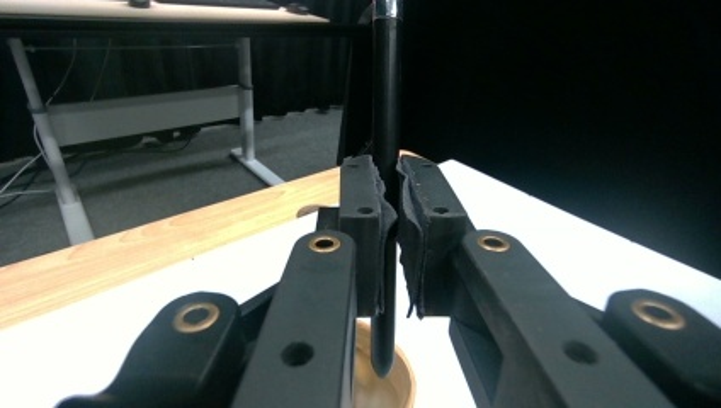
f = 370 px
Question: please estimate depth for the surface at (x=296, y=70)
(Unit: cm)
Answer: 228cm

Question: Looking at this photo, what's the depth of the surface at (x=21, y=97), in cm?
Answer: 142cm

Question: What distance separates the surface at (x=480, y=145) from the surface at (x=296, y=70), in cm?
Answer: 173cm

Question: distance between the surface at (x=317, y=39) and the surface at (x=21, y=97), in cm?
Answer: 147cm

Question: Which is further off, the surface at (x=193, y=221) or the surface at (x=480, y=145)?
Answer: the surface at (x=480, y=145)

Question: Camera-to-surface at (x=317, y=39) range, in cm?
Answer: 226cm

